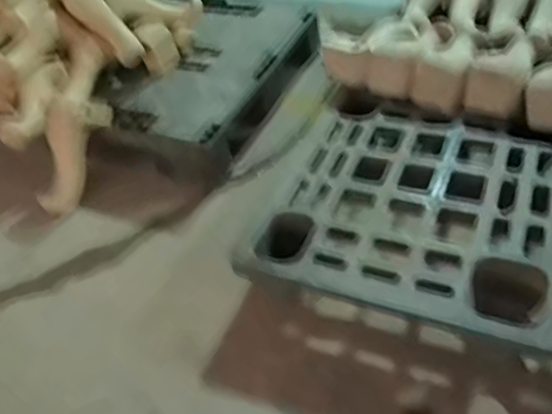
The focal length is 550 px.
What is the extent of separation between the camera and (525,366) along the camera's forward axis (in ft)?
2.928

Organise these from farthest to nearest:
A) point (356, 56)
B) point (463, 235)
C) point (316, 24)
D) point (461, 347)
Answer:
point (316, 24), point (356, 56), point (463, 235), point (461, 347)

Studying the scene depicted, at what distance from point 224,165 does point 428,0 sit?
641 millimetres

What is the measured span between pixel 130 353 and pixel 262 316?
0.258m

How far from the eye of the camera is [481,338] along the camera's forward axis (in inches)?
33.79

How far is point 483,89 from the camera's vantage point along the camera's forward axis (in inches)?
42.22

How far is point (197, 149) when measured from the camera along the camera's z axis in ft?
4.138

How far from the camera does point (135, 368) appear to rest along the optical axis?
1.011 m

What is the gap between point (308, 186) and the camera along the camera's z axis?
1.131 m

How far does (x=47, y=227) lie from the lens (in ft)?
4.247

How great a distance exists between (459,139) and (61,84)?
963mm

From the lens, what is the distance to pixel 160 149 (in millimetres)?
1305

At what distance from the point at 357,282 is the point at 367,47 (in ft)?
1.780

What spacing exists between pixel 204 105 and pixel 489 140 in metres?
0.641

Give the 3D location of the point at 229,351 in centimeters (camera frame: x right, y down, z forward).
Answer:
(-8.4, 25.9, 99.4)

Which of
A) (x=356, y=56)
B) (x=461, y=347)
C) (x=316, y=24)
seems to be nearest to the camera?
(x=461, y=347)

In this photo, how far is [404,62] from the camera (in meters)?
1.147

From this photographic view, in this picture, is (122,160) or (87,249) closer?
(87,249)

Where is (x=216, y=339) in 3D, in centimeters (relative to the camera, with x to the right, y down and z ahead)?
(-10.9, 24.2, 101.0)

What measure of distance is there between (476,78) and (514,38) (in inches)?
5.72

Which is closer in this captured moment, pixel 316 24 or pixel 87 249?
pixel 87 249

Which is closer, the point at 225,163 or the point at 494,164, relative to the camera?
the point at 494,164

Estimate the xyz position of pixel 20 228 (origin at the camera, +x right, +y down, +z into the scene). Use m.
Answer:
(-0.599, 0.050, 1.292)
